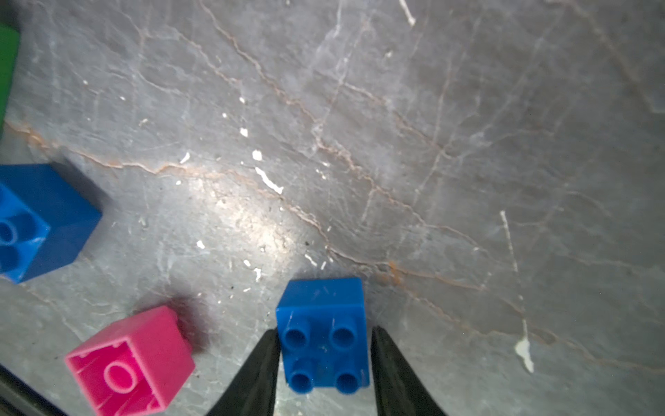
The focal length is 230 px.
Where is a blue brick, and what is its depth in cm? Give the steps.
Position in the image: (322, 327)
Edge pixels: (280, 339), (366, 335)
Span in pixels = √((366 − 280)² + (339 − 335)²) = 86 px
Real span ≈ 3.1 cm
Depth = focal length × real span / span in pixels = 230 × 3.1 / 86 = 8.3 cm
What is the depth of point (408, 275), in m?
0.096
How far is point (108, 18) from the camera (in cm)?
8.8
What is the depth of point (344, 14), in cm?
8.0
